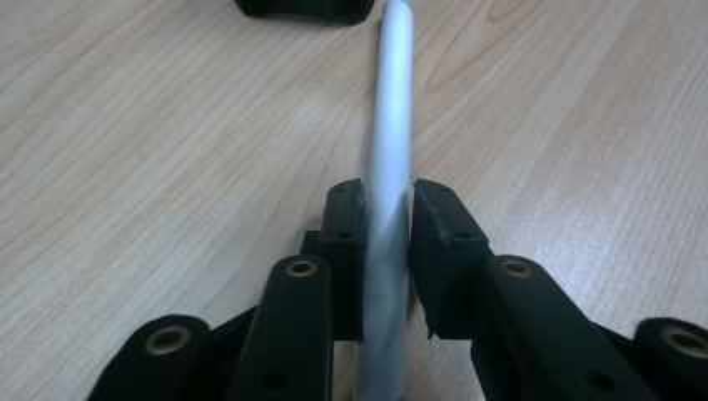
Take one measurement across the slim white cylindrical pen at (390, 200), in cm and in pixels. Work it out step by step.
Actual size ≈ 1.1 cm
Endpoints: (367, 199), (407, 202)
Size in the image = sqrt((407 - 367)^2 + (202 - 199)^2) = 40 px
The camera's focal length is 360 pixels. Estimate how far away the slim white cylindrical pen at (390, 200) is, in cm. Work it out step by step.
Distance from the camera = focal length * actual size / size in the image = 360 * 1.1 / 40 = 9.9 cm
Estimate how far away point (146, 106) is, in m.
0.132
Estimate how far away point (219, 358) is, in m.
0.062
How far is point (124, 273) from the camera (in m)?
0.107
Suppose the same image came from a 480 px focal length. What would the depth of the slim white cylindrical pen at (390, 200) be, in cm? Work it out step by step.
Distance from the camera = focal length * actual size / size in the image = 480 * 1.1 / 40 = 13.2 cm
